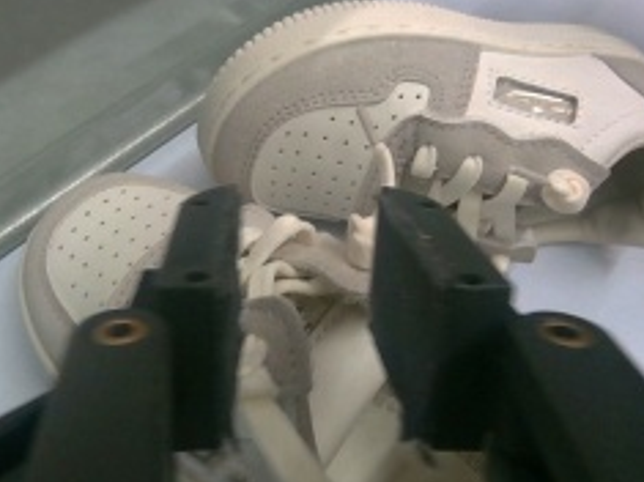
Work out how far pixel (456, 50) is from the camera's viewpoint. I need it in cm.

From the lens, pixel (456, 50) is about 17.8 cm away.

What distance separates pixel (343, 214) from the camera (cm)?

The range from the camera to pixel (343, 214) is 19.3 cm.

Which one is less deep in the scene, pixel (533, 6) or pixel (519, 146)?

Between pixel (533, 6) and pixel (519, 146), the one closer to the camera is pixel (519, 146).

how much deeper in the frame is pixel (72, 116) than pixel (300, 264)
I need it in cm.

Seen from the camera, pixel (72, 116) lies further off than pixel (300, 264) by about 11.3 cm.

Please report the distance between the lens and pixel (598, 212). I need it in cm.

From the viewpoint of this photo, pixel (598, 212) is 21.8 cm away.

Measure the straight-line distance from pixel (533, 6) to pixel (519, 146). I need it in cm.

The Euclidean distance from pixel (533, 6) to pixel (519, 146) measures 18.8 cm.

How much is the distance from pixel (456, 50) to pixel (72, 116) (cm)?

Pixel (456, 50) and pixel (72, 116) sit about 14.9 cm from each other.

